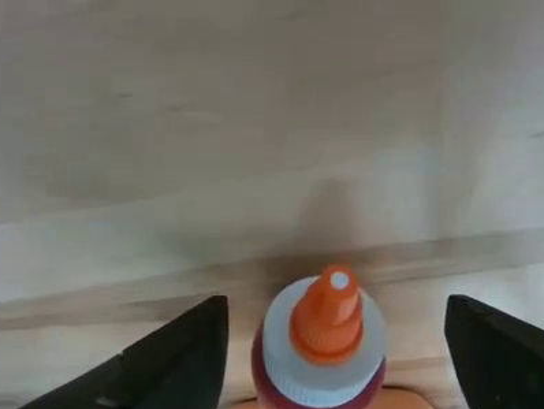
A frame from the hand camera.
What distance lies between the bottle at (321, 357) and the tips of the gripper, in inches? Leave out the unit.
0.8

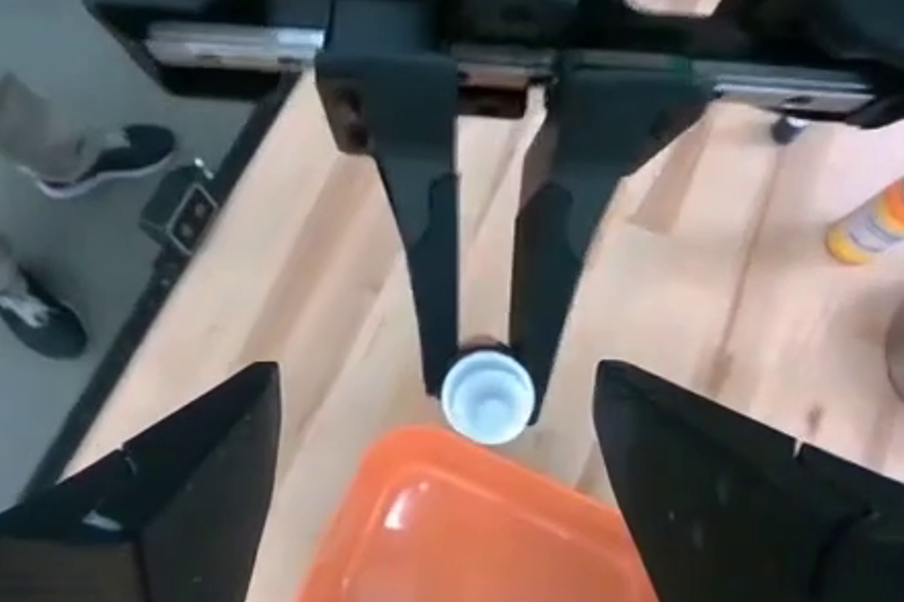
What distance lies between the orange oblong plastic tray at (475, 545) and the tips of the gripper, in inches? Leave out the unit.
14.0

